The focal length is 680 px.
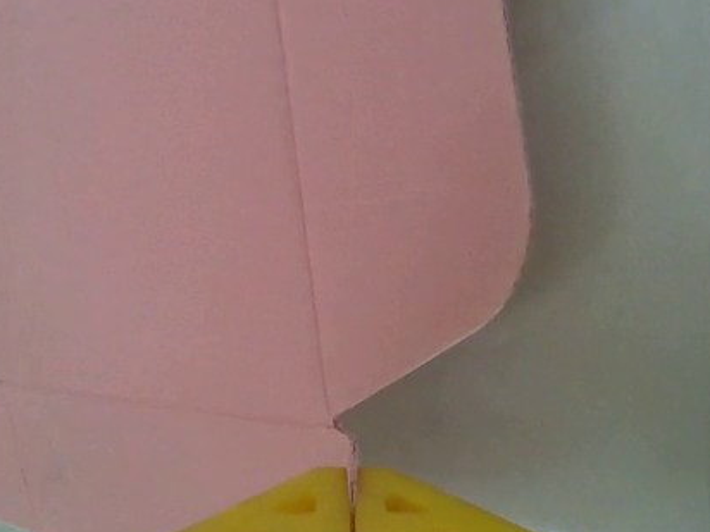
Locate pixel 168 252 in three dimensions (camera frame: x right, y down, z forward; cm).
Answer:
(-4.1, -0.3, 14.6)

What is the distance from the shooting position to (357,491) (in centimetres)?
8.3

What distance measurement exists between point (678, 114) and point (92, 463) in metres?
0.152

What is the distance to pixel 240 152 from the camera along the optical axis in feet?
0.420

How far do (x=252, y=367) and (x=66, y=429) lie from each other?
7.5cm

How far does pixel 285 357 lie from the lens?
4.94 inches

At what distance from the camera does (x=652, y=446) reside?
0.100 meters

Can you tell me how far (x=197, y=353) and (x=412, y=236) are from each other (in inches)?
2.39

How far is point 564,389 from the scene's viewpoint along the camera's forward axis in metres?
0.107

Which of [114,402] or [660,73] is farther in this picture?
[114,402]

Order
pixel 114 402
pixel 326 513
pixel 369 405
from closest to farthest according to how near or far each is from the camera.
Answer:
pixel 326 513 → pixel 369 405 → pixel 114 402

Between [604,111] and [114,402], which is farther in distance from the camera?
[114,402]

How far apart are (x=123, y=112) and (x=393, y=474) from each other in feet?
0.346

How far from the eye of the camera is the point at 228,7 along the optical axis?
125mm

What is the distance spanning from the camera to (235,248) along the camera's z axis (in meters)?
0.132

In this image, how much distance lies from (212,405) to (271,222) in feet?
0.138

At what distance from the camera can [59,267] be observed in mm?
176

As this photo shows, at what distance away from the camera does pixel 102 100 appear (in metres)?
0.156

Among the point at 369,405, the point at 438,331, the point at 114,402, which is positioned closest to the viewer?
the point at 438,331

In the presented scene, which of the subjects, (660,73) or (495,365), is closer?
(660,73)

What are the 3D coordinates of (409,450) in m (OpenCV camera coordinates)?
(0.010, 0.035, 0.130)

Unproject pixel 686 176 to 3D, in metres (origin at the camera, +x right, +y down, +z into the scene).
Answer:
(0.044, -0.012, 0.089)

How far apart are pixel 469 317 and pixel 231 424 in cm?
6.0
